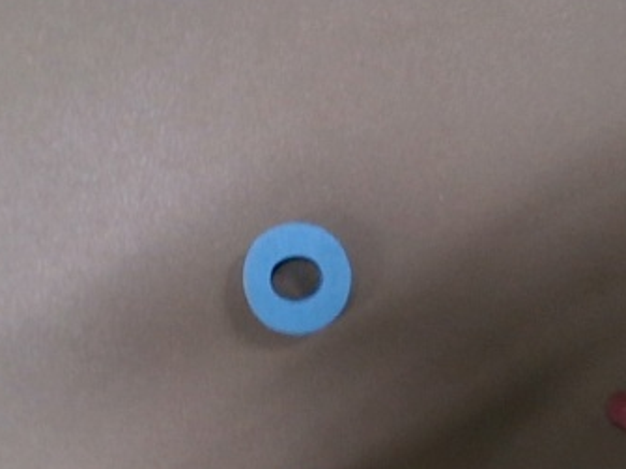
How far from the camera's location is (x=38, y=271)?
0.165m

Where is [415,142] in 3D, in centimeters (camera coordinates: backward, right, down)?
(-17.7, 2.4, -2.1)

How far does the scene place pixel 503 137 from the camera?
179mm

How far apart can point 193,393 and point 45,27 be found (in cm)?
9.1

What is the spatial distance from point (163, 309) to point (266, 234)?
0.030 m

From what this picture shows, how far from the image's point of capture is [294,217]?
173 mm

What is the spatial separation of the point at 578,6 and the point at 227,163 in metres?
0.092

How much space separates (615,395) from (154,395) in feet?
0.373

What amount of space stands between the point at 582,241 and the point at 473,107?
1.66 inches

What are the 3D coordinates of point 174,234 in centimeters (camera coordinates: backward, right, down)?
(-16.9, -3.2, 0.0)

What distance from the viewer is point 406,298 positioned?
175 millimetres

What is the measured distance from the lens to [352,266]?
6.84 inches

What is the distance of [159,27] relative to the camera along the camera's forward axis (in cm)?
17.1

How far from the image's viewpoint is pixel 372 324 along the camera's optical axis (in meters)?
0.174

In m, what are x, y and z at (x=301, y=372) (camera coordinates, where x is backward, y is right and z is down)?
(-0.171, -0.003, 0.033)

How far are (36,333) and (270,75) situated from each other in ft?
0.266

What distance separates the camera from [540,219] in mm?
180

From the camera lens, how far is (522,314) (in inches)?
7.02
